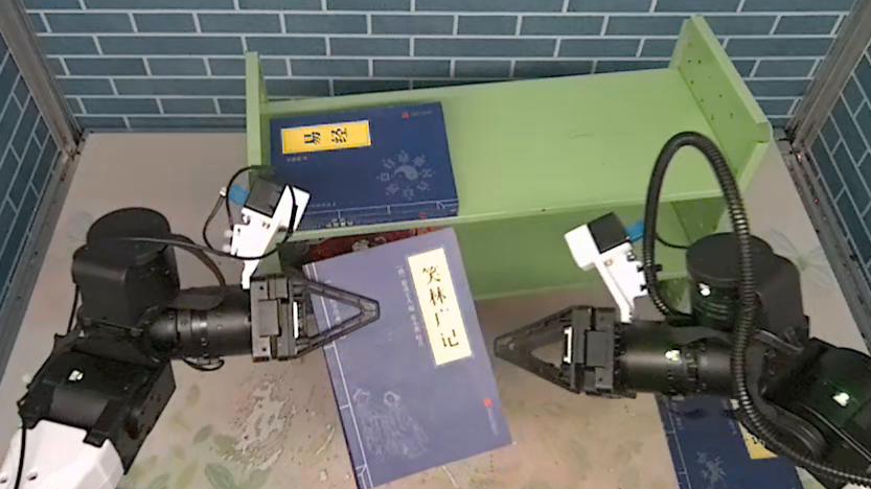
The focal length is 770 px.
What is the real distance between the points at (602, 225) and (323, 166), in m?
0.302
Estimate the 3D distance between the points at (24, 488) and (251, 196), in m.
0.260
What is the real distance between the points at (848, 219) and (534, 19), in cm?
57.8
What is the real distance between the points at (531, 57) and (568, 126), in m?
0.334
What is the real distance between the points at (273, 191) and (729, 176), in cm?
34.2
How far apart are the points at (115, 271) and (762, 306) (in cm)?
42.9
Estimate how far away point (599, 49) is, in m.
1.159
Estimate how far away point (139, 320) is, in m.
0.556
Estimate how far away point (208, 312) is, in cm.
59.1
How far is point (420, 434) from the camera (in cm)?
62.9
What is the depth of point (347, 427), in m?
0.621
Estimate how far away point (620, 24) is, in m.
1.126
